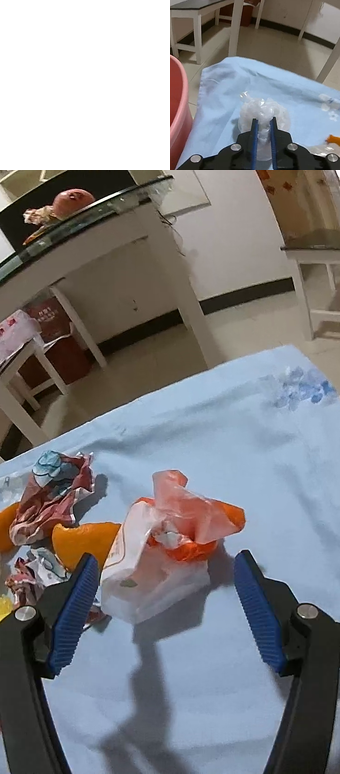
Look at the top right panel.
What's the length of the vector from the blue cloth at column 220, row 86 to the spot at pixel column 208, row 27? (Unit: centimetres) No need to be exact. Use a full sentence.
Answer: As the crow flies, the blue cloth at column 220, row 86 to the spot at pixel column 208, row 27 is 151 centimetres.
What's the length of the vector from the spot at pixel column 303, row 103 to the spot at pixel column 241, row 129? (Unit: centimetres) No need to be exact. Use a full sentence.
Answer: As the crow flies, the spot at pixel column 303, row 103 to the spot at pixel column 241, row 129 is 12 centimetres.
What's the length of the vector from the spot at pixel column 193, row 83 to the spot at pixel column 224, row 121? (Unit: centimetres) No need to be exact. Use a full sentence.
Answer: As the crow flies, the spot at pixel column 193, row 83 to the spot at pixel column 224, row 121 is 76 centimetres.
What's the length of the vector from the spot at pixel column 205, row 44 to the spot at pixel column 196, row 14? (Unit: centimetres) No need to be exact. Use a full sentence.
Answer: As the crow flies, the spot at pixel column 205, row 44 to the spot at pixel column 196, row 14 is 54 centimetres.
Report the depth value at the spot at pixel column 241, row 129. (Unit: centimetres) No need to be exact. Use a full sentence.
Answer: The spot at pixel column 241, row 129 lies at roughly 14 centimetres from the camera.
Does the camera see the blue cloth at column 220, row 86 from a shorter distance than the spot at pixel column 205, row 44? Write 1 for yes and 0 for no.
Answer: 1
